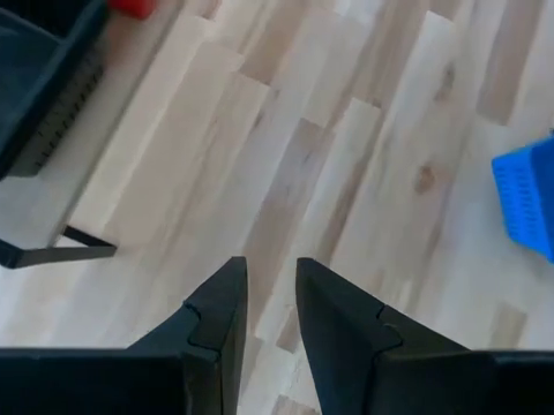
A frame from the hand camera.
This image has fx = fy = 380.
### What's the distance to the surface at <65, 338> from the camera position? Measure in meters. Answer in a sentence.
The surface at <65, 338> sits about 0.338m away.

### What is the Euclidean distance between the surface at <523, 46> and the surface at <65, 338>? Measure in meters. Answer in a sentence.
The distance is about 0.612m.

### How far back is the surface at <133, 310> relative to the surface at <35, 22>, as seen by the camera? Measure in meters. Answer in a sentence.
The surface at <133, 310> sits 0.137m further back.

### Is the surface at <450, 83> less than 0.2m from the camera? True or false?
False

